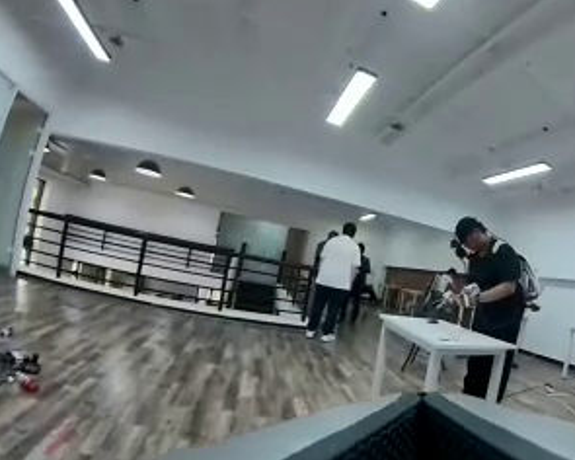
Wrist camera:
Input: How far are the surface at (306, 184) and the surface at (164, 316) from each other?
Output: 2.77 metres
Input: dist the surface at (418, 65) to the surface at (229, 125)?
Output: 2.88 metres
Input: Let me know the depth of the surface at (306, 184).
Output: 4.82 metres
